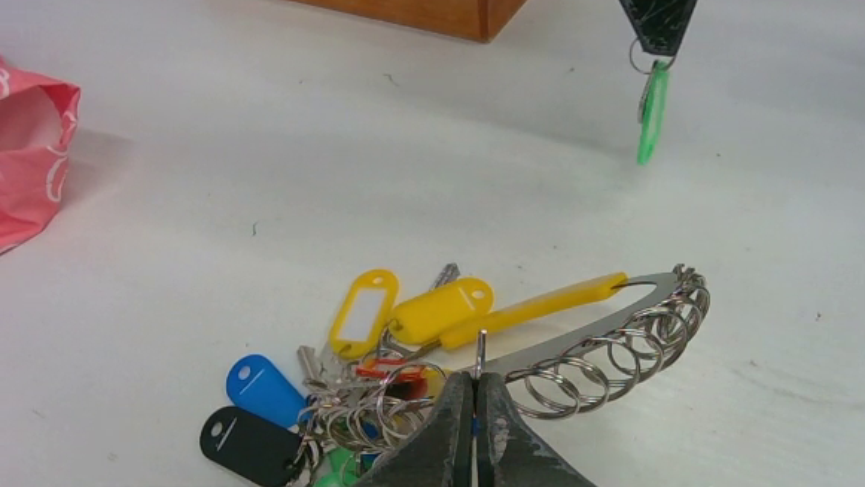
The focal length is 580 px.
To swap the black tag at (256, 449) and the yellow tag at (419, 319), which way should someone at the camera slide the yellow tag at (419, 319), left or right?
Left
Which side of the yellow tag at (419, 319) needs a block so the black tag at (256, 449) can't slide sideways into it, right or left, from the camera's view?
Left
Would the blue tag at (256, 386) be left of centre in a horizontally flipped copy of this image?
No
